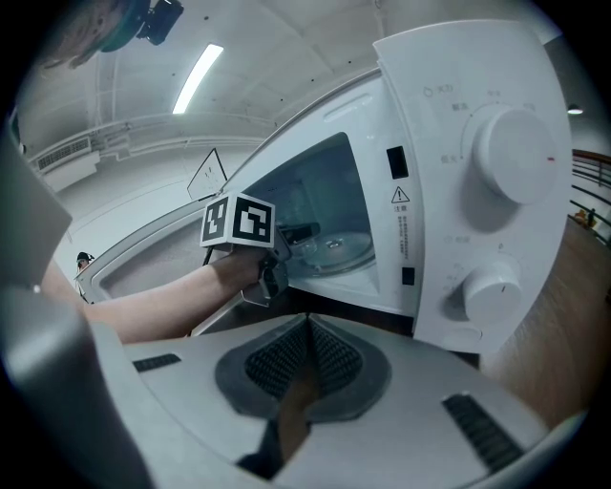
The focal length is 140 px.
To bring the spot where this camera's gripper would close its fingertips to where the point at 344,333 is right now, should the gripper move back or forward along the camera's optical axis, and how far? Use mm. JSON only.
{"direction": "back", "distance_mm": 29}

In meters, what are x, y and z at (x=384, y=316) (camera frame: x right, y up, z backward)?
(0.105, -0.101, -0.174)

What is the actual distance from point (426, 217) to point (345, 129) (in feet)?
0.29

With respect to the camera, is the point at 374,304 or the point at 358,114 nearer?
the point at 358,114

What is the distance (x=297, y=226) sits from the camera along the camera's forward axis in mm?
236

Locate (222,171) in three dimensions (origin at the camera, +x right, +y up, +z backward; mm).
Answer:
(-900, 768, -1297)

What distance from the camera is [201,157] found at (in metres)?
2.60

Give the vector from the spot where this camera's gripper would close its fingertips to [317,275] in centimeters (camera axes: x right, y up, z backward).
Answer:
(2.3, -0.2, -14.4)

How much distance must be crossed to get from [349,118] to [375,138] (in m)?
0.03

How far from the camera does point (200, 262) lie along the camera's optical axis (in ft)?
0.86

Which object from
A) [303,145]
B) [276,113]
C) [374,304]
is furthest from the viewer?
[276,113]

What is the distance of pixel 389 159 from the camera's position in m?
0.09

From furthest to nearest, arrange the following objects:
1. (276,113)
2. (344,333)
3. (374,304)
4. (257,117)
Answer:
(276,113) → (257,117) → (374,304) → (344,333)

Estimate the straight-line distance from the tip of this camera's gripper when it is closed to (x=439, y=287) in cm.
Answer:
10.5

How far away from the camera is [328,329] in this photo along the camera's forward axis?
0.273ft

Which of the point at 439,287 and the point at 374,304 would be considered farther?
the point at 374,304

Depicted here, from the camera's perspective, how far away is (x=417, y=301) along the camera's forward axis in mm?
127

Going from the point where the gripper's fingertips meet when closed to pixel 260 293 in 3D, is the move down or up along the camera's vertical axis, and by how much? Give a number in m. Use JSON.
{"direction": "down", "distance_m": 0.022}

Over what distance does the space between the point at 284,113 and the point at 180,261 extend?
5.54 m

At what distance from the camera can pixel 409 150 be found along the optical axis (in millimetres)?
76

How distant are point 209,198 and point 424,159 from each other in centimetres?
34.0

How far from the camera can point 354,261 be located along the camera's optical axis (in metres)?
0.24

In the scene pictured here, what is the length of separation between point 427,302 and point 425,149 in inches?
4.19

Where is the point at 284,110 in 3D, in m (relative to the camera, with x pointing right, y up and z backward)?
(-0.777, 4.275, -3.590)

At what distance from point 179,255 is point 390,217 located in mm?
353

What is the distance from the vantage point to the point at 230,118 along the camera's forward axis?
2771 millimetres

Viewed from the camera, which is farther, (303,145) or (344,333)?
(303,145)
